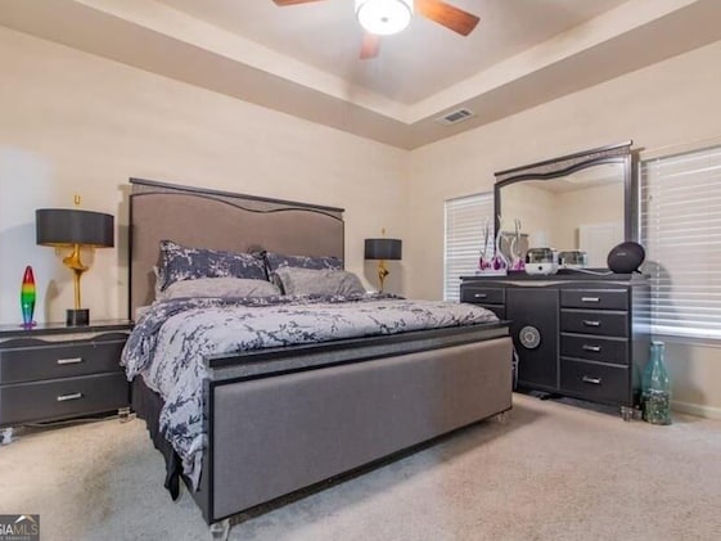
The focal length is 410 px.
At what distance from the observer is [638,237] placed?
312cm

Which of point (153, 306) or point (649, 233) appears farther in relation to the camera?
point (649, 233)

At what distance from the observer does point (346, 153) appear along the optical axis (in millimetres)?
4588

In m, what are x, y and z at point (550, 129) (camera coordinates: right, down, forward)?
(1.76, -1.31, 3.73)

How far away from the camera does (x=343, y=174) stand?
180 inches

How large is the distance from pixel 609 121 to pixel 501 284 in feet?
5.26

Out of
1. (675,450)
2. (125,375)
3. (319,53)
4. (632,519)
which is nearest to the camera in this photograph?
(632,519)

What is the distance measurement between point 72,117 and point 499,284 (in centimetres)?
354

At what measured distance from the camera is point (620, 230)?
3.18 m

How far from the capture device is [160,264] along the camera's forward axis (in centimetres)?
322

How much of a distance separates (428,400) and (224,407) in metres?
1.09

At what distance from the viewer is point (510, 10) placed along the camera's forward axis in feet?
9.12

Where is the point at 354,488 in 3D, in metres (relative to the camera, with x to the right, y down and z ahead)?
(-0.03, 0.99, 1.85)

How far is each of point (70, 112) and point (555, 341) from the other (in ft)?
13.0

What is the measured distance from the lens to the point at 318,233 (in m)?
4.19

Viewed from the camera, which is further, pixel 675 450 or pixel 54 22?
pixel 54 22

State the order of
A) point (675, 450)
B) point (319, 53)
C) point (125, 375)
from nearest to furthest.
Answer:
point (675, 450) < point (125, 375) < point (319, 53)

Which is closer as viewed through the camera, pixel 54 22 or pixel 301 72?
pixel 54 22

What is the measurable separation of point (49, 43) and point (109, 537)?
10.6 feet

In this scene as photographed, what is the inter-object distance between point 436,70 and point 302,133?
1468 mm

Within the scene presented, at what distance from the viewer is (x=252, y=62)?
3.26 m

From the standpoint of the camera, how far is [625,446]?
2287 mm

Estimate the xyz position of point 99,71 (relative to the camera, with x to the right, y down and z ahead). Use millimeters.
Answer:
(-1960, -1499, 3134)
